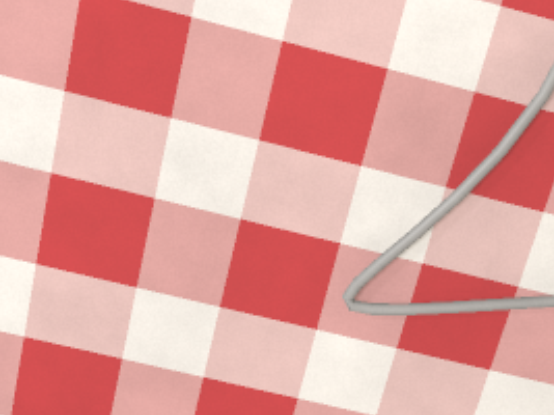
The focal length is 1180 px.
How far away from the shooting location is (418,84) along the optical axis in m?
0.342

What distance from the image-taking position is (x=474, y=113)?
34.3 cm

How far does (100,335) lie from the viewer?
0.384 meters

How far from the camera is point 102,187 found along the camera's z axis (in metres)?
0.364

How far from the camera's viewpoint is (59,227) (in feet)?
1.217

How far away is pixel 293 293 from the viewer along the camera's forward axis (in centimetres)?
37.2

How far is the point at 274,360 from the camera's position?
1.253 ft

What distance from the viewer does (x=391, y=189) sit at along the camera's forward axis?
0.355m

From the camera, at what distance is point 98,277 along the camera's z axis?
1.235 feet
